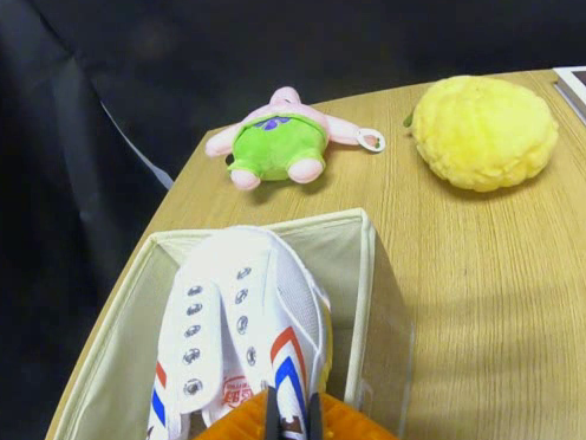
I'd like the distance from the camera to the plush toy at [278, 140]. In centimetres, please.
roughly 50.2 cm

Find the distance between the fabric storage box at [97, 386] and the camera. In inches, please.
roughly 9.0 in

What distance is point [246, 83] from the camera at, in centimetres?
roughly 82.9 cm

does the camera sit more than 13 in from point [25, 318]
yes

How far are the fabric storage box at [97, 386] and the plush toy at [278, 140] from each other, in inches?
roughly 15.5 in

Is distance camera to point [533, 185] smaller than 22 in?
yes

